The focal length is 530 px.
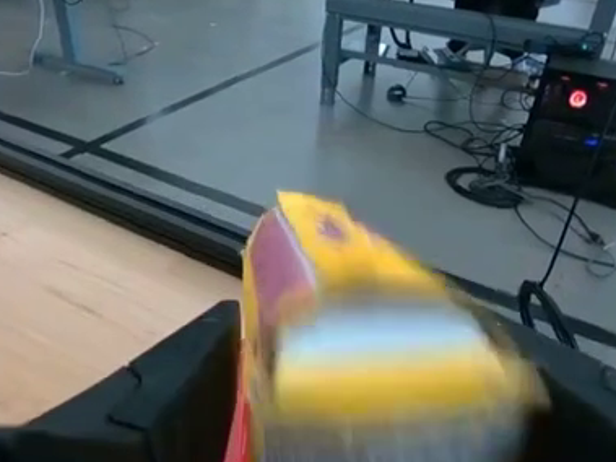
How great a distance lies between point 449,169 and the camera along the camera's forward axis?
2.226 m

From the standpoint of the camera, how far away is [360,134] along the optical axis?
247.9 centimetres

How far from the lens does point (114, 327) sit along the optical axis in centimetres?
25.4

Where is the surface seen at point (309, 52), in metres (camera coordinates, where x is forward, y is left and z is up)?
(3.493, -0.007, 1.183)

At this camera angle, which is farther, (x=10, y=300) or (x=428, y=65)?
(x=428, y=65)

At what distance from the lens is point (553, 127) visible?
203.1 cm

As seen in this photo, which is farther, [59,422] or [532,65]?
[532,65]

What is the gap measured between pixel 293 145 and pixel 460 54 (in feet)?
3.409

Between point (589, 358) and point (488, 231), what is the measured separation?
187.0 cm

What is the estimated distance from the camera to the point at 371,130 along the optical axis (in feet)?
8.266

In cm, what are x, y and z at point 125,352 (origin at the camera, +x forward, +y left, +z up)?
(24.2, 8.5, -5.6)

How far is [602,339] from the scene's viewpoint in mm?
1439

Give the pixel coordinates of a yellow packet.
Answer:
(374,353)

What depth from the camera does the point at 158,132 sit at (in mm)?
2391

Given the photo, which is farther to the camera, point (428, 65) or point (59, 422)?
point (428, 65)

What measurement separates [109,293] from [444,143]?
7.623ft

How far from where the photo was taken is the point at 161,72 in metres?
3.038

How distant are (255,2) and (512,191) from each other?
3334mm
